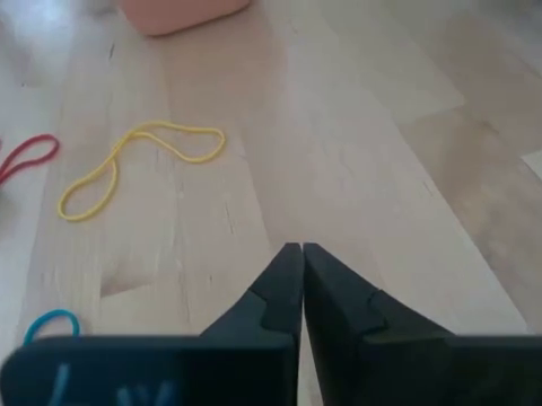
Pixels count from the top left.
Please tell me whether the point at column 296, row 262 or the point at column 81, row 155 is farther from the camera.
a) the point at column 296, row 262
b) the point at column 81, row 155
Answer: b) the point at column 81, row 155
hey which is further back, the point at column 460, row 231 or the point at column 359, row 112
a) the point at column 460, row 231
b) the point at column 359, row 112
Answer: b) the point at column 359, row 112
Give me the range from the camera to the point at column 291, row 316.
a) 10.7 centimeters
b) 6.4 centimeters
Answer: b) 6.4 centimeters
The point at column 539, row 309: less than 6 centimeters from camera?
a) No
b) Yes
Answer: a) No
